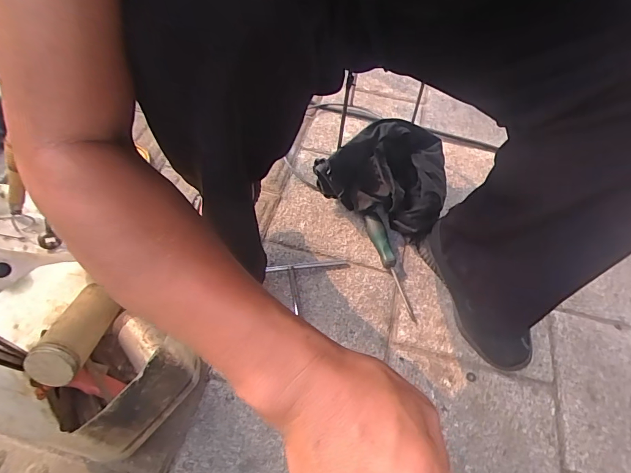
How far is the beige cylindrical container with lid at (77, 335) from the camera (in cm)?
52.6
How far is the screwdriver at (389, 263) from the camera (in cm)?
70.2
